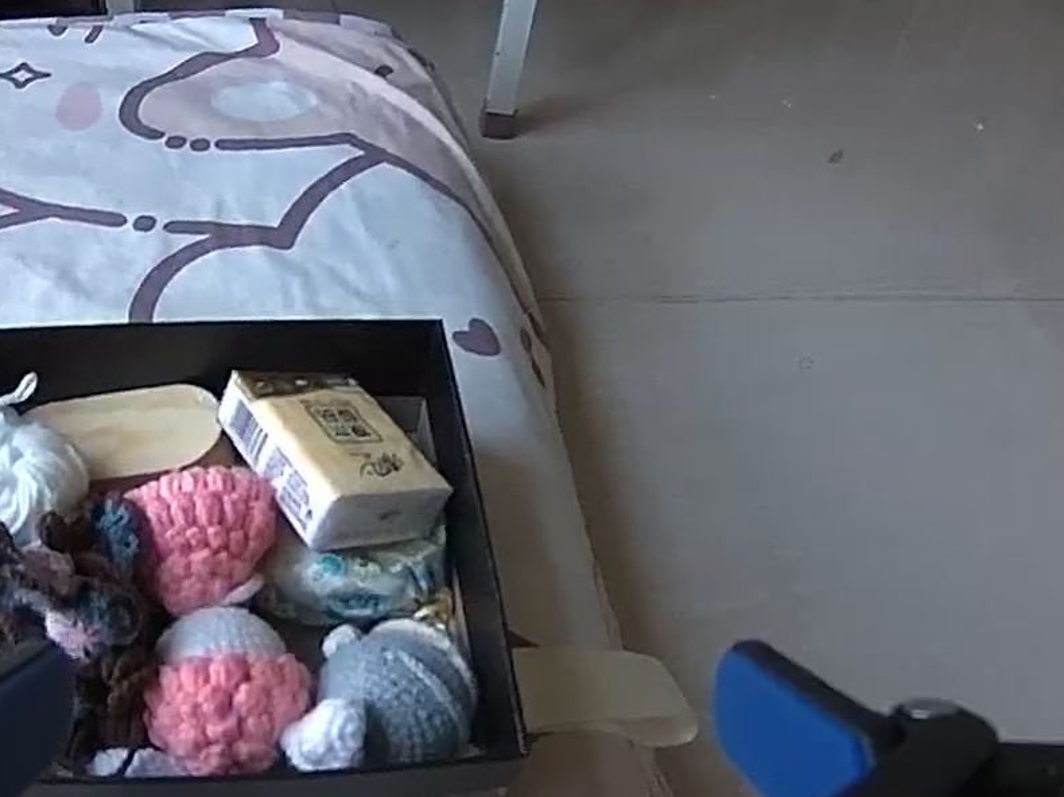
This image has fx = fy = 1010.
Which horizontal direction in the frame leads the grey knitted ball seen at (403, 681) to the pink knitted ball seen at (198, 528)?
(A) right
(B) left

(B) left

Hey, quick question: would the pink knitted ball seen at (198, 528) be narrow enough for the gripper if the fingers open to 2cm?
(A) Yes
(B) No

(B) No

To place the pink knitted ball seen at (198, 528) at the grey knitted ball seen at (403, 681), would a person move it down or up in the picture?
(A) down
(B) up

(A) down

